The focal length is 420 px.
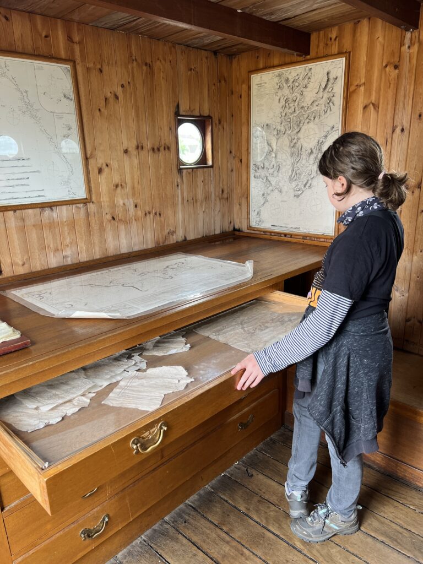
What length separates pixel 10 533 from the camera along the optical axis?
1194mm

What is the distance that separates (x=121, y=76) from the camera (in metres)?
2.20

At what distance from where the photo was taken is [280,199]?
2727 mm

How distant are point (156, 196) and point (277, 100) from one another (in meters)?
0.95

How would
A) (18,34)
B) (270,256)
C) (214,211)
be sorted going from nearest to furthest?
(18,34) < (270,256) < (214,211)

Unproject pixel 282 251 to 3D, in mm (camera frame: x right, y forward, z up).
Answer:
(413, 2469, 178)

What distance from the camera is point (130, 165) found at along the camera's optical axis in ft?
7.64

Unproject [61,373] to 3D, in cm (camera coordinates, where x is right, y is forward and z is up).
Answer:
(-45, 126, -27)

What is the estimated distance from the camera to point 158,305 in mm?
1565

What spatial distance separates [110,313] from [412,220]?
5.44 feet

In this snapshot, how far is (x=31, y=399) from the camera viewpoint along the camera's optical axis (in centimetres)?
127

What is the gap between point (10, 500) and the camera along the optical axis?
1.20 metres

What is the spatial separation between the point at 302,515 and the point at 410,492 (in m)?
0.51

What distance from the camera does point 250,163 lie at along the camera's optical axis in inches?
112

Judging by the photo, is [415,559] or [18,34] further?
[18,34]

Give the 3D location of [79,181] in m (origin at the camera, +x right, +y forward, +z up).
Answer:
(-0.66, 2.12, 0.50)

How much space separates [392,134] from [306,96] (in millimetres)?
560

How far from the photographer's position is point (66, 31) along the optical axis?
196cm

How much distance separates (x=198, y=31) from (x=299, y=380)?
1.82 m

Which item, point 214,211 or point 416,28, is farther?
point 214,211

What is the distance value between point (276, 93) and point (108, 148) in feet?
3.63

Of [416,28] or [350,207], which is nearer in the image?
[350,207]

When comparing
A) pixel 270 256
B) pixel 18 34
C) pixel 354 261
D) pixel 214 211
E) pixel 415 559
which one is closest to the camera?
pixel 354 261
